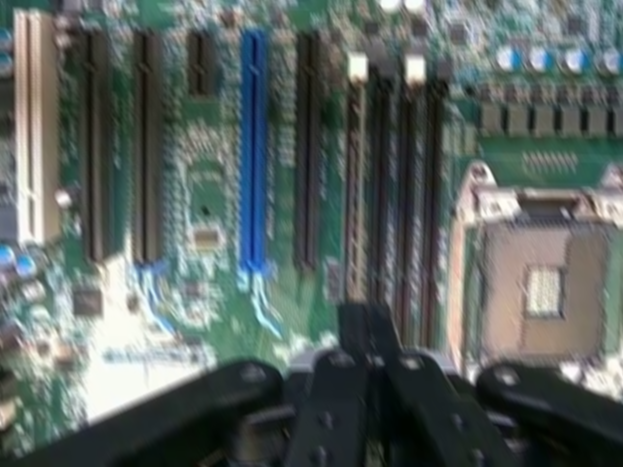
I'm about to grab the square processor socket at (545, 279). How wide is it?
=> 49 mm.
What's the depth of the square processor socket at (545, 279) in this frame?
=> 219 mm.
